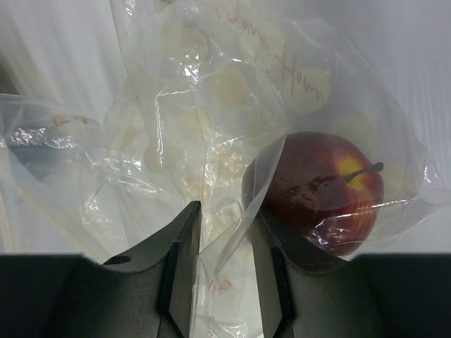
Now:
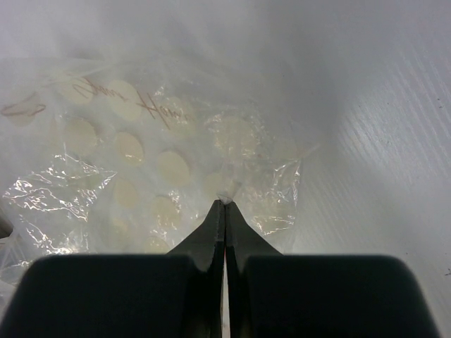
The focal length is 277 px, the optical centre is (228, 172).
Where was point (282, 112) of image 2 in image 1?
[420, 111]
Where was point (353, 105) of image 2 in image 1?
out of view
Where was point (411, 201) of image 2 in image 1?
out of view
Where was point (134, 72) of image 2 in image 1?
[283, 13]
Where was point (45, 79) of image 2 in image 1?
out of view
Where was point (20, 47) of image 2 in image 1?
out of view
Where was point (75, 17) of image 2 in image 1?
out of view
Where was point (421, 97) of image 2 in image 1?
out of view
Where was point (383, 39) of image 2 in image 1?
out of view
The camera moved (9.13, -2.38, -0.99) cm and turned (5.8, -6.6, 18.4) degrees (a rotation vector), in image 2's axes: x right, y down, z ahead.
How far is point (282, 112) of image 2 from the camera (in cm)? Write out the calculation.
Same point in image 1: (420, 111)
Lens distortion: small
Without the rotation = (420, 111) rotated by (-5.8, 6.6, -18.4) degrees = (437, 70)
Shift in x = 437 − 282 = 155 px
Pixels from centre = 437 − 228 = 209 px
Depth = (focal length × move right − pixels from centre × move ahead) / shift = (277 × 9.13 − 209 × (-0.99)) / 155 = (2529.01 − (-206.91)) / 155 = 2735.92 / 155 = 17.7 cm
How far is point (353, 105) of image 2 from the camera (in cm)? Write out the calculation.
Same point in image 1: out of view, so can't triangulate
Estimated depth ≈ 16.1 cm
